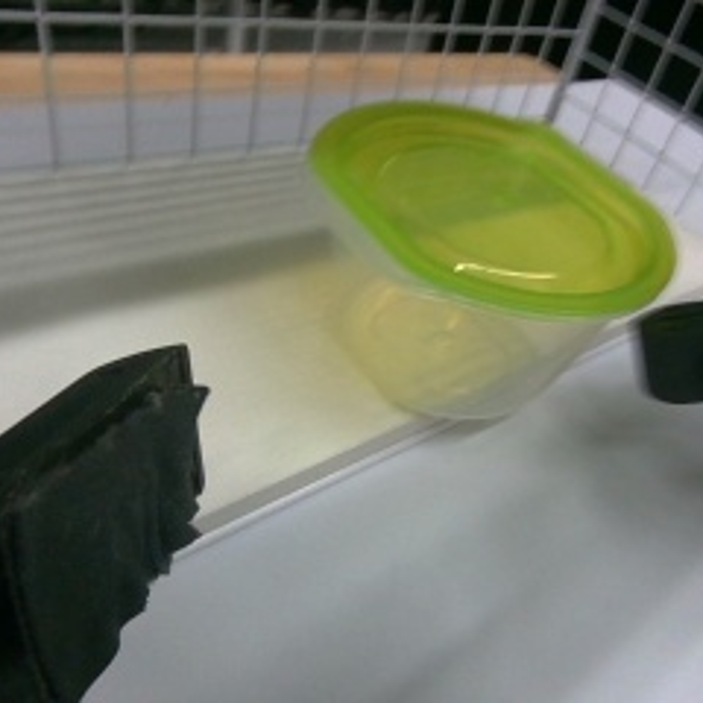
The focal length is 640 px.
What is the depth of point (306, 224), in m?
0.25
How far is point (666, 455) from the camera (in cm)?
23.7
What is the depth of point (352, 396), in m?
0.20
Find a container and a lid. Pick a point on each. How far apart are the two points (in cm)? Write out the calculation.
Container: pixel (508, 247), depth ≈ 18.0 cm
Lid: pixel (490, 209), depth ≈ 19.3 cm
Gap across the image ≈ 1.4 cm
Depth gap = 19.3 - 18.0 = 1.3 cm
Total distance = √(gap across the image² + depth gap²) = √(1.4² + 1.3²) = 1.9 cm
